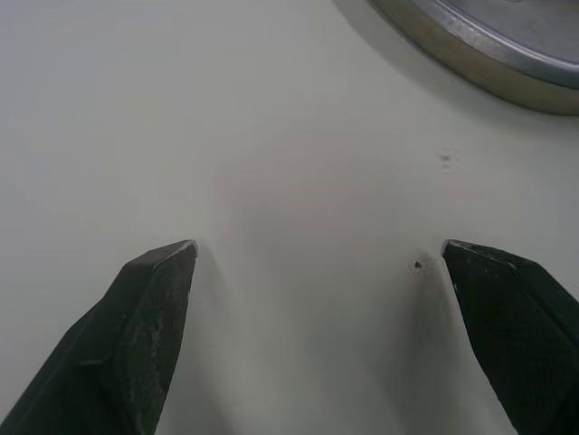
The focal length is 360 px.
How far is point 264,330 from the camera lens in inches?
4.05

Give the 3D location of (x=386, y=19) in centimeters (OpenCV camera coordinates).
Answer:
(3.9, -8.2, 14.4)

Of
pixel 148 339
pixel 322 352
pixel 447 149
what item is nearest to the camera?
pixel 148 339

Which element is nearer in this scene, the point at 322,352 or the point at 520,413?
the point at 520,413

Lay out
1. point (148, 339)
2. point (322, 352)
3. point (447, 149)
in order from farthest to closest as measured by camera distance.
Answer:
point (447, 149)
point (322, 352)
point (148, 339)

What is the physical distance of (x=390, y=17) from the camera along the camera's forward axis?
136 millimetres

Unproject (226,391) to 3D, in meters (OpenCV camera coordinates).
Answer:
(-0.018, 0.047, 0.096)

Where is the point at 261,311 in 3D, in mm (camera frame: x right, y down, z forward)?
(-9, 27, 105)

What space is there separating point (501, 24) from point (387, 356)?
13.1 centimetres

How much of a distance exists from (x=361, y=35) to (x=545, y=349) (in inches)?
4.89

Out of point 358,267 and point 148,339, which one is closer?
point 148,339

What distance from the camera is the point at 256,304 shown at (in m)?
0.106

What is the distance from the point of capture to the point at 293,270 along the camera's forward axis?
10.9cm

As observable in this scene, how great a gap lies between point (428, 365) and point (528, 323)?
41 mm

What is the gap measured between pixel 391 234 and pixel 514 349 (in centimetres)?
5.0

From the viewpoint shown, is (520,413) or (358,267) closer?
(520,413)

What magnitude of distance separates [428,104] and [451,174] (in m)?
0.028

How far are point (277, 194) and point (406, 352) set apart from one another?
0.062 metres

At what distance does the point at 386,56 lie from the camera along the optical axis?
0.136m

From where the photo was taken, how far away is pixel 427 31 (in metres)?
0.125

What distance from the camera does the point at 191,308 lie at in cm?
10.7

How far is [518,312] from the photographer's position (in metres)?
0.069

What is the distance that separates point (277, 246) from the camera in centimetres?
11.2
